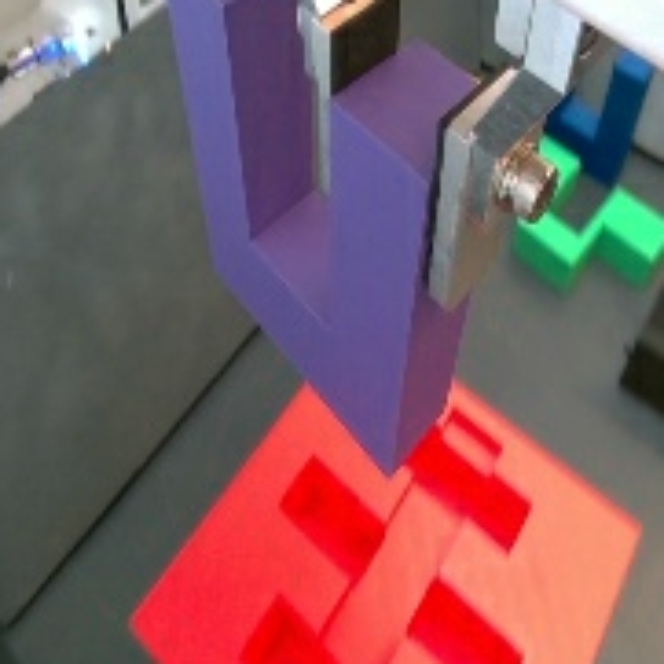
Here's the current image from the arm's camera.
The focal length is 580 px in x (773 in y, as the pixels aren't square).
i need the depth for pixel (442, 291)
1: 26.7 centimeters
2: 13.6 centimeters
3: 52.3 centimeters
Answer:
2
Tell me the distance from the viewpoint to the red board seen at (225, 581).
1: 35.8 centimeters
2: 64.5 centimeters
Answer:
1
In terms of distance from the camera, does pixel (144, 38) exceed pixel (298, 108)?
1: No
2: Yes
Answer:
2
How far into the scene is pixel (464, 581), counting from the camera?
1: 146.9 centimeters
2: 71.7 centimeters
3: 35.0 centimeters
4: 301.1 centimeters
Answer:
3
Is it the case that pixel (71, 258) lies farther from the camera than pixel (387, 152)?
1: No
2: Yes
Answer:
2
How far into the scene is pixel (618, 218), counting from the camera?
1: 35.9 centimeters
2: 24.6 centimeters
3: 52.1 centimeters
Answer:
3
